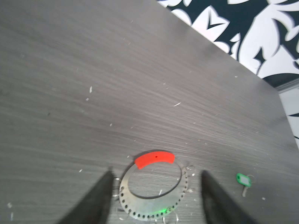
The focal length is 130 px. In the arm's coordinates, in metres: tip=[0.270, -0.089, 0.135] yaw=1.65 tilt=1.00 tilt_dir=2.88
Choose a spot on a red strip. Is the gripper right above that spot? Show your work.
Red strip: pixel (155, 159)
Spot straight below the gripper: (116, 176)
Error right in the picture ≈ 0.066 m
Error up in the picture ≈ 0.025 m
Picture right, in the arm's axes = (cos(yaw), sin(yaw)) = (cos(1.65), sin(1.65)) = (-0.079, 0.997)
Picture up, in the arm's axes = (-sin(yaw), cos(yaw)) = (-0.997, -0.079)
Move = error right × picture right + error up × picture up = 0.066 × (-0.079, 0.997) + 0.025 × (-0.997, -0.079) = (-0.030, 0.064) m
New position = tip + move = (0.270, -0.089) + (-0.030, 0.064) = (0.240, -0.025) m
Distance to move = √((-0.030)² + 0.064²) = 0.071 m
Lined up (within 0.02 m)? 0.071 ≥ 0.02, so no
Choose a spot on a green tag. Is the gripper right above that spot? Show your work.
Green tag: pixel (243, 179)
Spot straight below the gripper: (116, 176)
Error right in the picture ≈ 0.319 m
Error up in the picture ≈ -0.013 m
Picture right, in the arm's axes = (cos(yaw), sin(yaw)) = (cos(1.65), sin(1.65)) = (-0.079, 0.997)
Picture up, in the arm's axes = (-sin(yaw), cos(yaw)) = (-0.997, -0.079)
Move = error right × picture right + error up × picture up = 0.319 × (-0.079, 0.997) + (-0.013) × (-0.997, -0.079) = (-0.012, 0.319) m
New position = tip + move = (0.270, -0.089) + (-0.012, 0.319) = (0.258, 0.230) m
Distance to move = √((-0.012)² + 0.319²) = 0.319 m
Lined up (within 0.02 m)? 0.319 ≥ 0.02, so no
